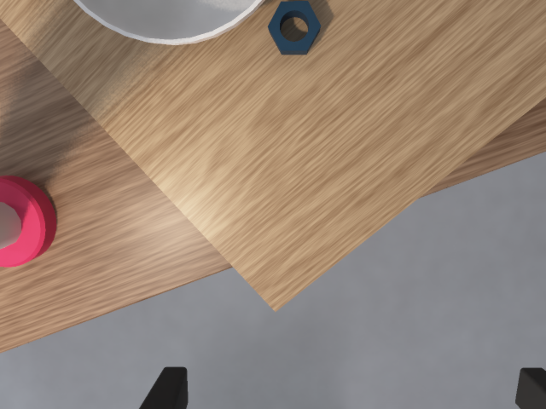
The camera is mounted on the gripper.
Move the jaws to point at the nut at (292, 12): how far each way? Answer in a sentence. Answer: To center the nut at (292, 12) on the tool axis, the gripper moves 0.2 inches to the left and 6.5 inches up.
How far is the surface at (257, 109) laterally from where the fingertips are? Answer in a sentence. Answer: The lateral offset of the surface at (257, 109) from the gripper fingertips is 1.3 inches to the left.
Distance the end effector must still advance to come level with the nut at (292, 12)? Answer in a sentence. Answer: To be level with the nut at (292, 12), the gripper must still advance 9.9 inches.
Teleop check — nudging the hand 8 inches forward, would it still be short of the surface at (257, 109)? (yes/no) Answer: yes
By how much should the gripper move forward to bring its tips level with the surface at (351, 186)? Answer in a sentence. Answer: Along where the gripper points, the separation between its tips and the surface at (351, 186) is 10.3 inches.
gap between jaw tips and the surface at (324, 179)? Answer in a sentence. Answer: The Euclidean distance from the gripper fingertips to the surface at (324, 179) is 10.5 inches.
